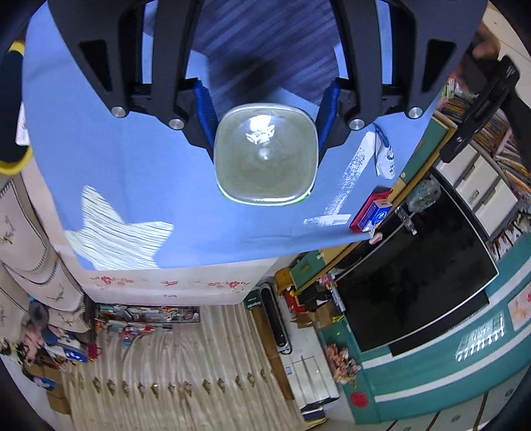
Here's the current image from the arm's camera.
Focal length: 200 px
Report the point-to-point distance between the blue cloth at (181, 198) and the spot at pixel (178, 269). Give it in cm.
129.9 cm
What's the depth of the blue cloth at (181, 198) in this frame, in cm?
24.7 cm
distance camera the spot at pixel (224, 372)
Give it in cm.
190.4 cm
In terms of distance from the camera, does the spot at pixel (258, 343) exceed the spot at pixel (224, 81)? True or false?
True
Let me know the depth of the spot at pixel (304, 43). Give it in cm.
14.4 cm
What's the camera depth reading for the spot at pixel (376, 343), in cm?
137.6 cm
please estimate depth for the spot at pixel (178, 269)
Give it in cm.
135.2 cm
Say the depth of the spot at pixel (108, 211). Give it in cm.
21.6 cm
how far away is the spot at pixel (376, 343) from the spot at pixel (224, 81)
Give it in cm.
205.9 cm
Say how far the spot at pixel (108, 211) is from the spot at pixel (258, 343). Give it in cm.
274.1 cm
